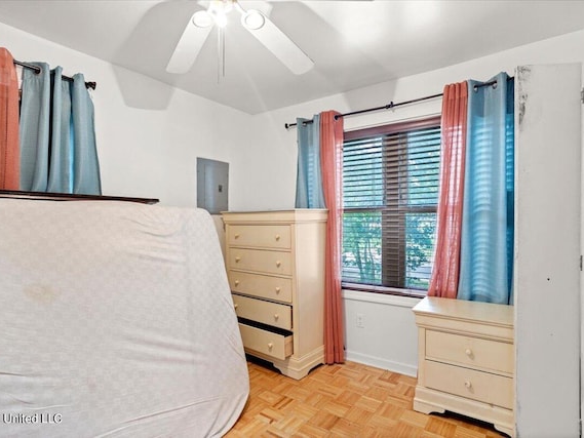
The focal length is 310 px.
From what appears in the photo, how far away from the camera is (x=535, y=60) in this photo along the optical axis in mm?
1922

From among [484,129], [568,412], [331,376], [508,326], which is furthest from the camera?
[331,376]

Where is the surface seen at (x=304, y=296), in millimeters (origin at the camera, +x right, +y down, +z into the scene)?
(97, 600, 2397)

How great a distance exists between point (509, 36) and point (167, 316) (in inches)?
99.7

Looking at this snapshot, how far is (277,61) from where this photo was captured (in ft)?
7.11

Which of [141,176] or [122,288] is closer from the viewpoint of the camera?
[122,288]

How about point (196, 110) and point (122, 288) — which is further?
point (196, 110)

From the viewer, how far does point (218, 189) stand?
3.00 m

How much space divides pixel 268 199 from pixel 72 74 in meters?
1.78

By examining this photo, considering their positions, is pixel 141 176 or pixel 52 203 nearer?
pixel 52 203

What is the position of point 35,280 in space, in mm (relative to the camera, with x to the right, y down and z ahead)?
(-1008, 242, 1256)

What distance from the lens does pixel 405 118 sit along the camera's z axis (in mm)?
2397

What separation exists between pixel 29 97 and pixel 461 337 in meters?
2.84

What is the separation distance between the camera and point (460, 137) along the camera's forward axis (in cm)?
207

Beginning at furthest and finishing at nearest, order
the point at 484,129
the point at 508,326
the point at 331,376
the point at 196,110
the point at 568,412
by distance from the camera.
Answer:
the point at 196,110
the point at 331,376
the point at 484,129
the point at 508,326
the point at 568,412

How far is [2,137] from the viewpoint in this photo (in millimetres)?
1716

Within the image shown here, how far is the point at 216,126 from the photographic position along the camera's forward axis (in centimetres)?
297

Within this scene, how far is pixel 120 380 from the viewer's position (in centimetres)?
138

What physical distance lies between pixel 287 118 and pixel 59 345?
2.50m

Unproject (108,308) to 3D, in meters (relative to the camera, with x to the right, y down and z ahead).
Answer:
(-0.82, 0.40, 1.41)

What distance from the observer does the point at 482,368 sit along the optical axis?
1715 millimetres

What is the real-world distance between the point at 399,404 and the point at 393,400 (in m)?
0.05

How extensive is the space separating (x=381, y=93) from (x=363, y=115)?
21 cm
